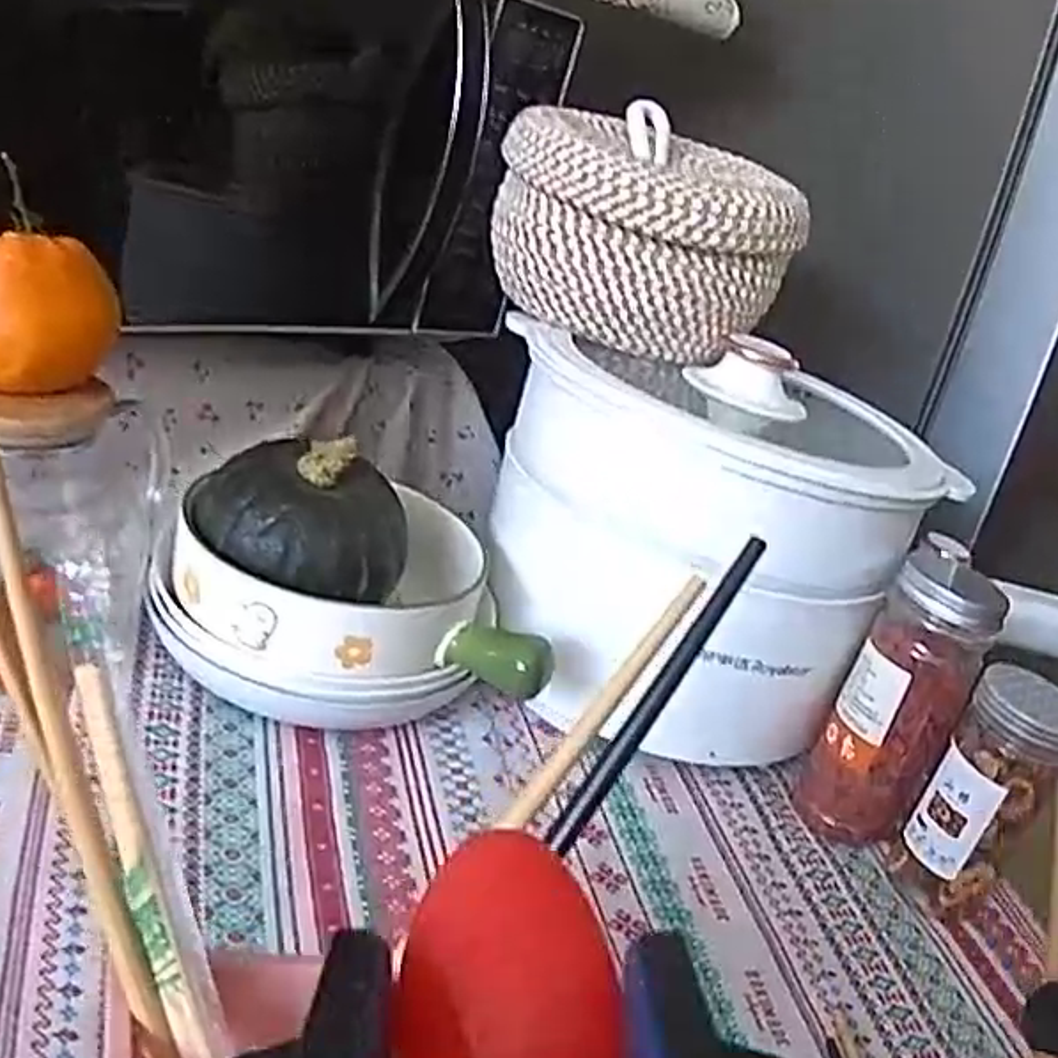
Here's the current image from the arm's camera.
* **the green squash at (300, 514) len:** 102 mm
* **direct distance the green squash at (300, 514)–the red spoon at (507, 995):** 373 mm
